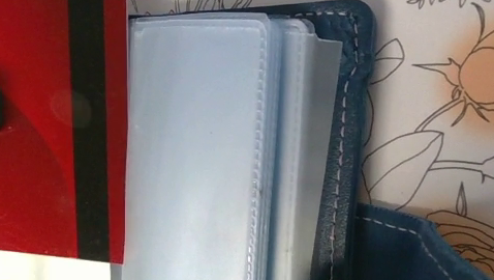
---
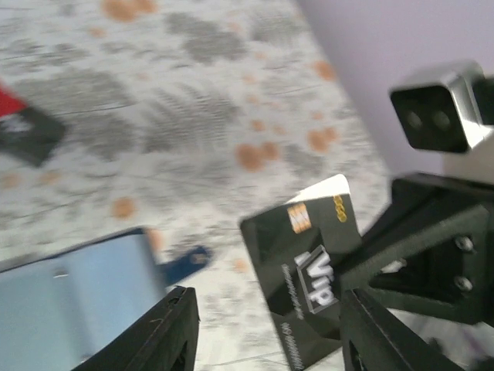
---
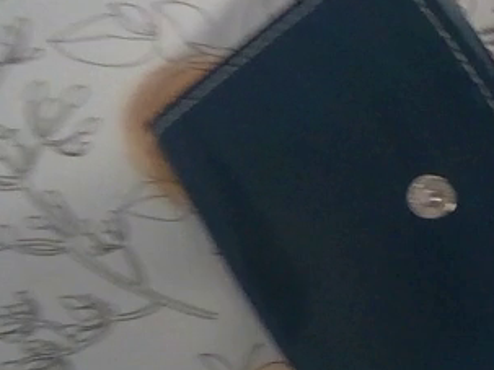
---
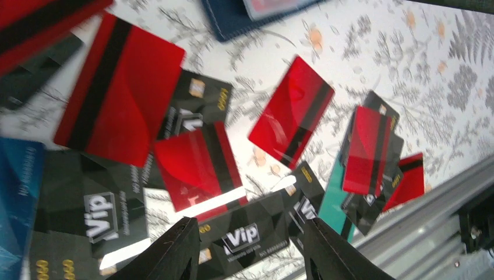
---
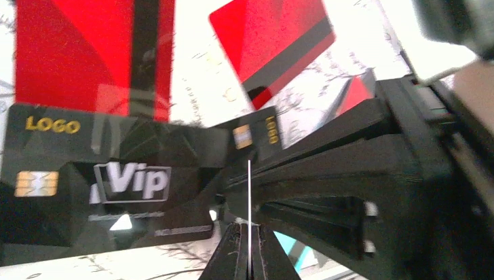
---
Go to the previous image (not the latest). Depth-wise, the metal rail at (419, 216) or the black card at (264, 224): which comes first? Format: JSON {"answer": "black card"}
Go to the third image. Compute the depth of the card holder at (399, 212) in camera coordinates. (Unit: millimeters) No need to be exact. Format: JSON {"answer_mm": 144}
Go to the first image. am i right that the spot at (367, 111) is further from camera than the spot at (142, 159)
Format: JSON {"answer": false}
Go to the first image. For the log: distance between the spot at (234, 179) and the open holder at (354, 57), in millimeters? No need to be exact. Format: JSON {"answer_mm": 37}
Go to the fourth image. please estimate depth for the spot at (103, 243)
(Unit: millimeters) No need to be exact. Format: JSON {"answer_mm": 161}
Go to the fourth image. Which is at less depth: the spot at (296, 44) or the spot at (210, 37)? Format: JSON {"answer": "spot at (210, 37)"}
